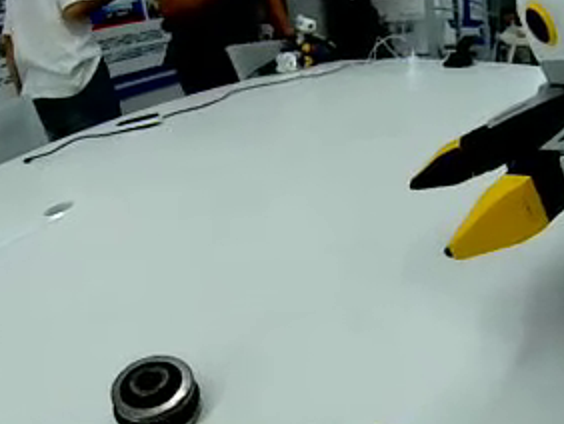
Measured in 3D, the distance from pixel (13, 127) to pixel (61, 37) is 23 inches.
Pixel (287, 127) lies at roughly 27 inches from the camera.
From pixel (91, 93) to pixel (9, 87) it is 27 inches.
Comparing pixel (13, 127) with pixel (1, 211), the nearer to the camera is pixel (1, 211).
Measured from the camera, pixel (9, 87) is 68 inches away.
